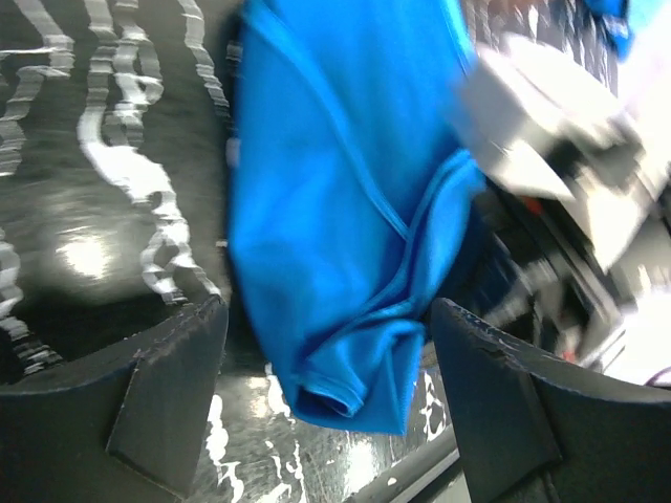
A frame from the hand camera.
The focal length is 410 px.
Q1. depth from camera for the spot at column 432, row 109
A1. The camera is 263 millimeters from the spot at column 432, row 109.

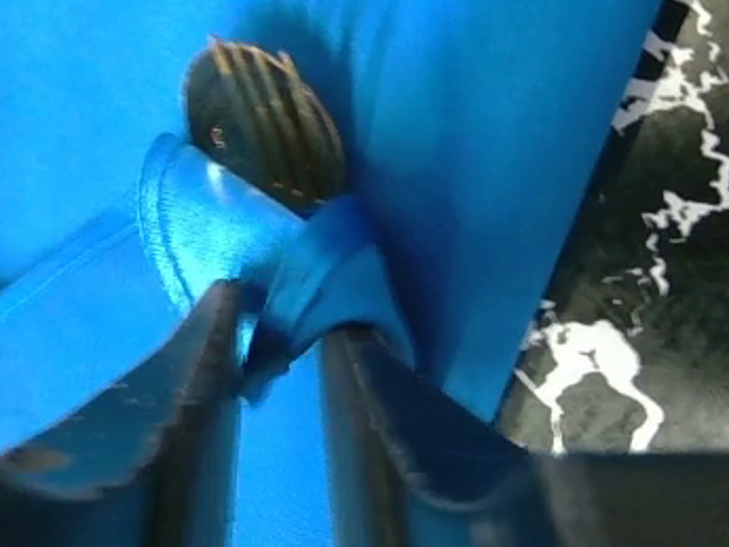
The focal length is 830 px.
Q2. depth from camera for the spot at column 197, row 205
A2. The camera is 155 millimeters from the spot at column 197, row 205.

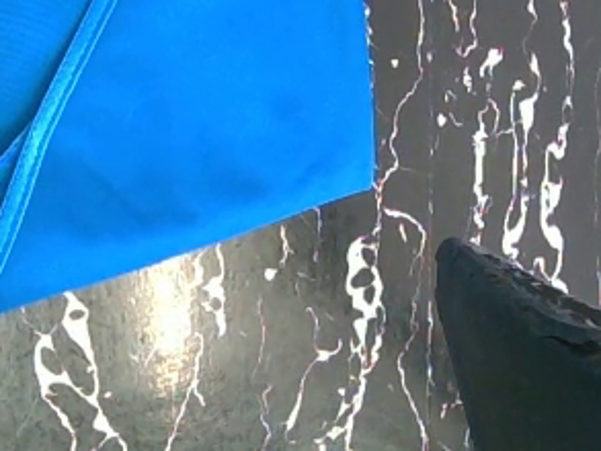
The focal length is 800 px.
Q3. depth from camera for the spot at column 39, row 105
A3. The camera is 277 millimeters from the spot at column 39, row 105.

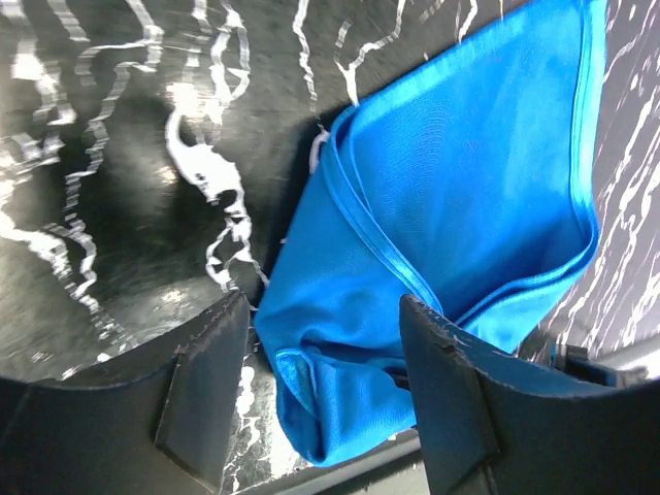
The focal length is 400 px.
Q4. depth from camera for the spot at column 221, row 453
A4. The camera is 113 millimeters from the spot at column 221, row 453.

